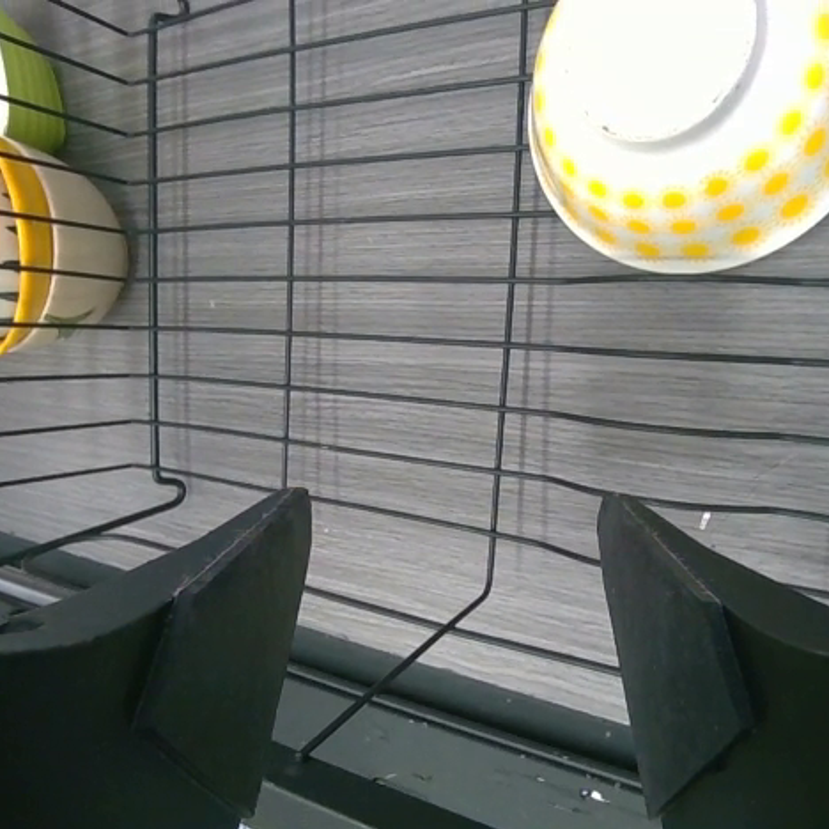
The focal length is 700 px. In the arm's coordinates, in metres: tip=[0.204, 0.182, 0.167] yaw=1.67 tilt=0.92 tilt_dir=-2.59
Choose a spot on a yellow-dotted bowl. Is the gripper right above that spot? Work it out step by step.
Yellow-dotted bowl: at (709, 124)
Spot straight below the gripper: (646, 443)
Gap right in the picture ≈ 0.036 m
Gap up in the picture ≈ 0.099 m
Picture right, in the arm's axes = (cos(yaw), sin(yaw)) = (cos(1.67), sin(1.67)) = (-0.099, 0.995)
Picture up, in the arm's axes = (-sin(yaw), cos(yaw)) = (-0.995, -0.099)
Move = gap right × picture right + gap up × picture up = 0.036 × (-0.099, 0.995) + 0.099 × (-0.995, -0.099) = (-0.102, 0.026) m
Goal = tip + move = (0.204, 0.182) + (-0.102, 0.026) = (0.102, 0.208) m
Length of the move = √((-0.102)² + 0.026²) = 0.105 m
Lined up (within 0.02 m)? 0.105 ≥ 0.02, so no
